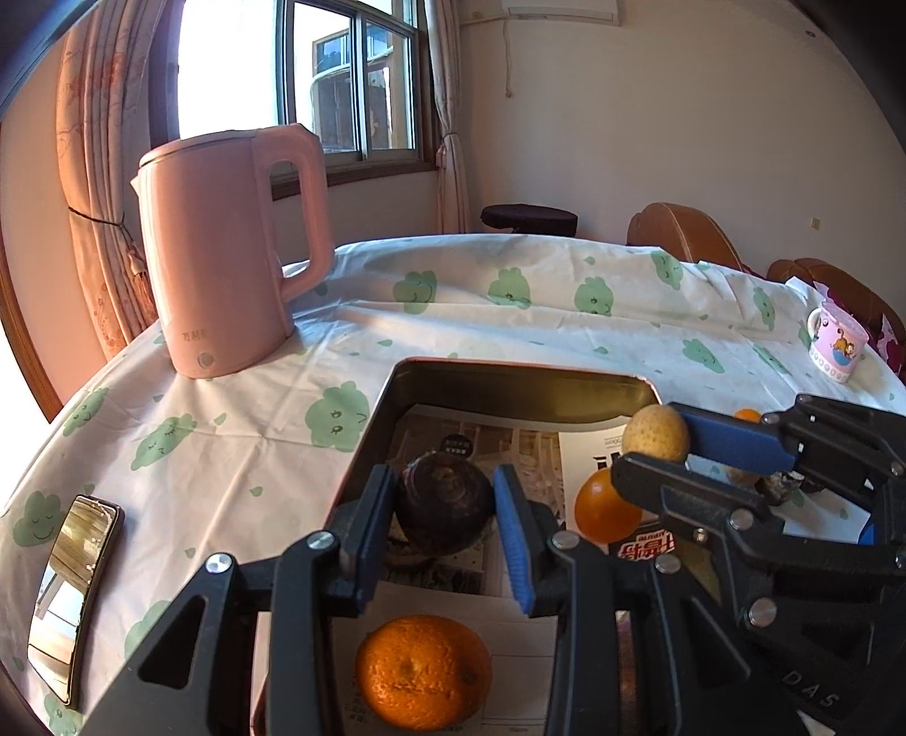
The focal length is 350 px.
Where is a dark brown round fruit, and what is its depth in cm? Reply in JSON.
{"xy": [443, 501], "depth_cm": 10.8}
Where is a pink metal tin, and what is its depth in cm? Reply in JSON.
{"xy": [509, 379], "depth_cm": 19.3}
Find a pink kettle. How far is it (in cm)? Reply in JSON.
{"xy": [227, 248], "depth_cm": 22.7}
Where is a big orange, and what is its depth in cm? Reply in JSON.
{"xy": [422, 671], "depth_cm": 7.7}
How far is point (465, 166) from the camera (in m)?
2.072
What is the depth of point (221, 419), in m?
0.220
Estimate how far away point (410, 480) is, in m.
0.110
